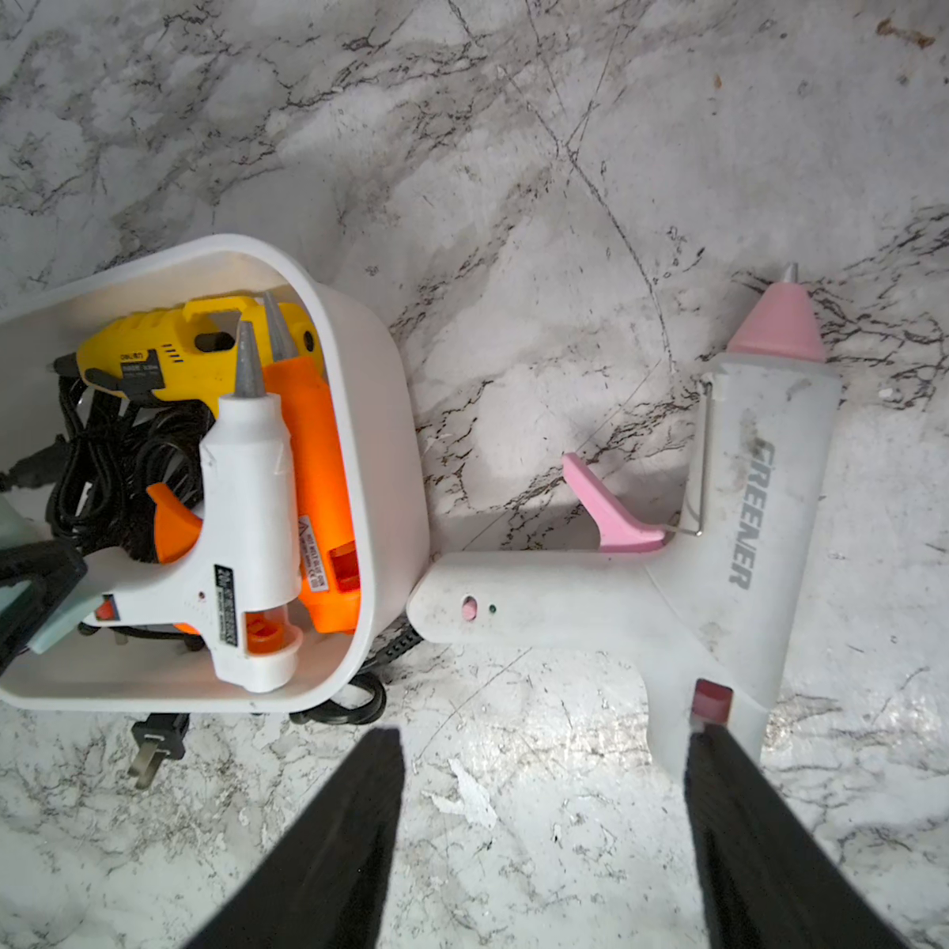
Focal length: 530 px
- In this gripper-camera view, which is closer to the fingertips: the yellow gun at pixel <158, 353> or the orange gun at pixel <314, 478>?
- the orange gun
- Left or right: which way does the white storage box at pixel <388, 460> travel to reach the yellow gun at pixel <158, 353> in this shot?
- left
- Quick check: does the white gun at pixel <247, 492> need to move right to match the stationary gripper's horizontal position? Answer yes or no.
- yes
